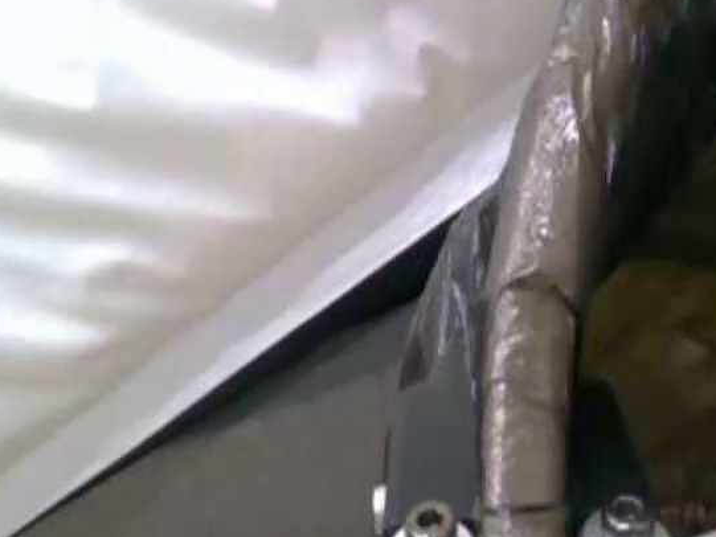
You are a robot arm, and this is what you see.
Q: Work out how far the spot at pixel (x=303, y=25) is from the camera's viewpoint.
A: 33.2 centimeters
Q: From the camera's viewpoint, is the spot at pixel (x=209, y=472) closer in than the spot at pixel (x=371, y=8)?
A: nope
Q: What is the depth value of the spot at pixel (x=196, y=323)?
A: 37.5 centimeters
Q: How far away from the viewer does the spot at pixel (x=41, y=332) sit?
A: 34.5 centimeters
